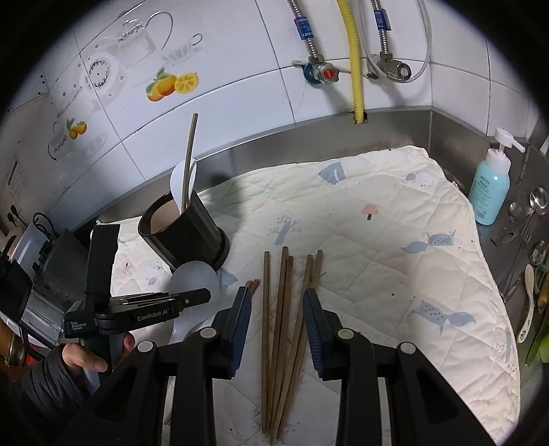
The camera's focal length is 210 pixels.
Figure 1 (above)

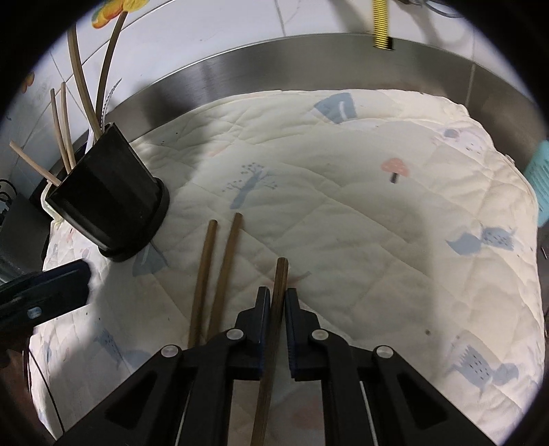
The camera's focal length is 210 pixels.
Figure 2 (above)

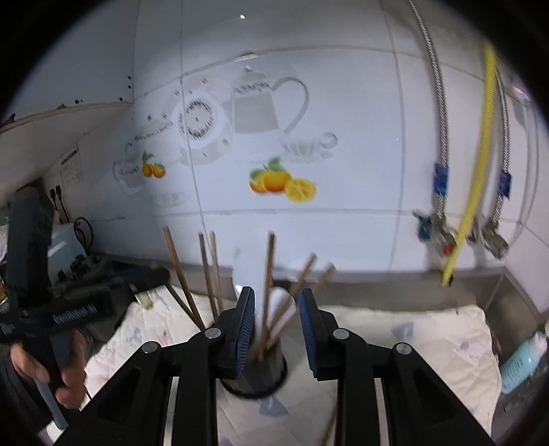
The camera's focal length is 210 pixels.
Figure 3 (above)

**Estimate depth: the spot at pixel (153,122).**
29.2 cm

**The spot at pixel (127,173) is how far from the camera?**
35.3 cm

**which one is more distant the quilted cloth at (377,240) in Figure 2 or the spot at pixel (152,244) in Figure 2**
the spot at pixel (152,244) in Figure 2

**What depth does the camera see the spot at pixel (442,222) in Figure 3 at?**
23.2 cm

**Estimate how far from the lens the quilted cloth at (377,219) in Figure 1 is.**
28.7 cm

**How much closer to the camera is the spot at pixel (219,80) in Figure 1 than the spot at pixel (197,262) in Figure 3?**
14.2 cm

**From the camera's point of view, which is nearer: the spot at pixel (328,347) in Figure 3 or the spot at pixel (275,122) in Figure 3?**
the spot at pixel (328,347) in Figure 3

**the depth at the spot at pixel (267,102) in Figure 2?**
21.0 cm

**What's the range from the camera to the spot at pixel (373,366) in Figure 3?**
6.2 cm

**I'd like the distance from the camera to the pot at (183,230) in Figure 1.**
25.2 cm

